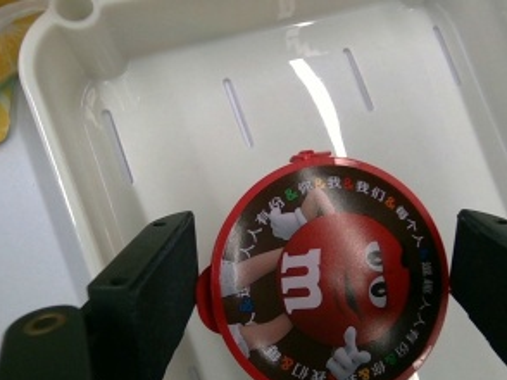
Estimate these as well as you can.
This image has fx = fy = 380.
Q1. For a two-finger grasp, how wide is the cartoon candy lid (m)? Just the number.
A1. 0.055

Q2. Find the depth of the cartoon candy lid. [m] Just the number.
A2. 0.088

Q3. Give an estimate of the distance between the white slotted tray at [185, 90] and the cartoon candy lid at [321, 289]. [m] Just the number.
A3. 0.126

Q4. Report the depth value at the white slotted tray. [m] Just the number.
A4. 0.173

